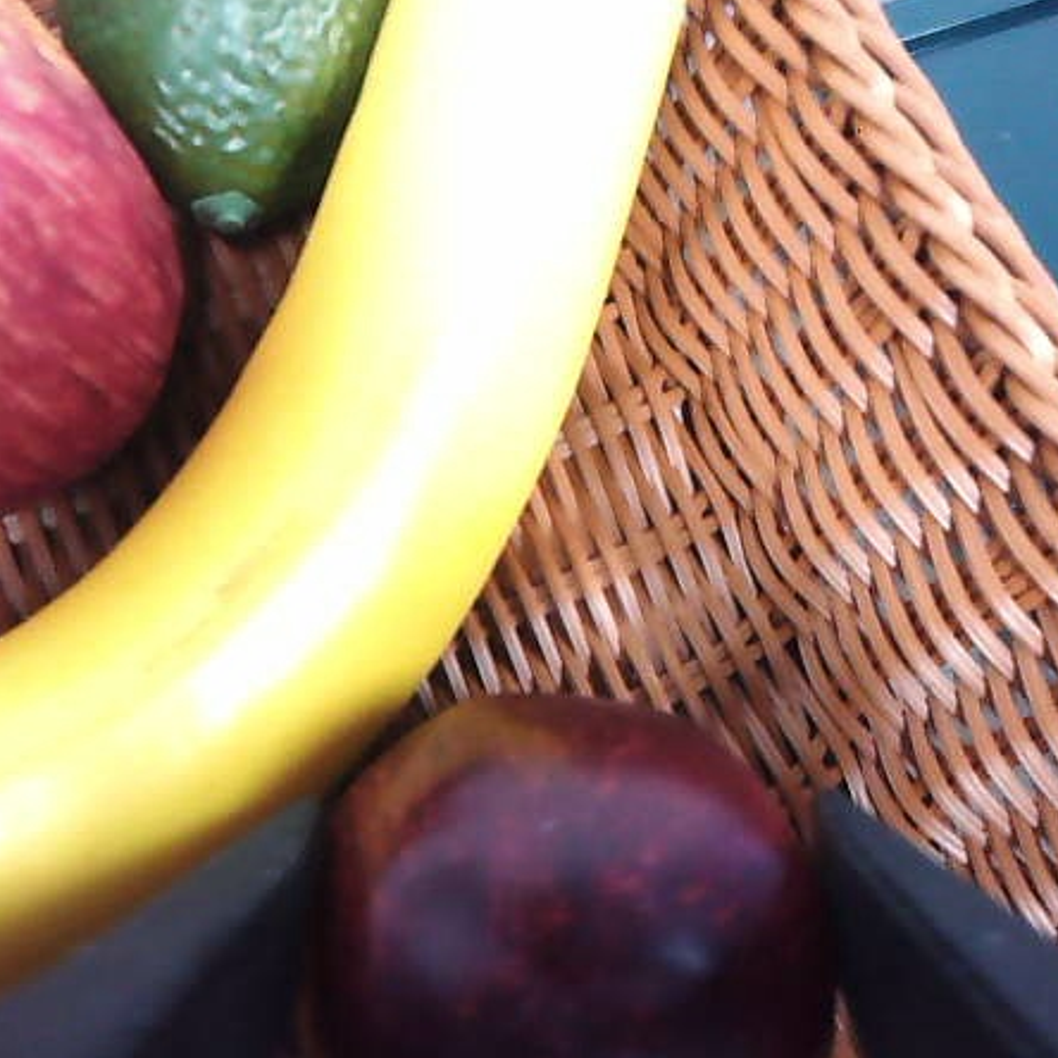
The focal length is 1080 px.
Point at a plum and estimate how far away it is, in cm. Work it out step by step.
Position in the image: (575, 909)
Opposite edges: (322, 915), (823, 915)
Apparent size = 823 - 322 = 501 px
True size ≈ 4.9 cm
Distance = focal length * true size / apparent size = 1080 * 4.9 / 501 = 10.6 cm
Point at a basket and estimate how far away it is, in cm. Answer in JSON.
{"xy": [911, 542], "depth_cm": 15.2}
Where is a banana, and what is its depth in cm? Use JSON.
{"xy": [341, 520], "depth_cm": 12.9}
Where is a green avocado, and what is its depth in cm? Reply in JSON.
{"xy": [232, 75], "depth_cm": 15.0}
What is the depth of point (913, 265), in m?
0.143
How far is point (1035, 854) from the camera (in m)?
0.150
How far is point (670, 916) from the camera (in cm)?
10.0
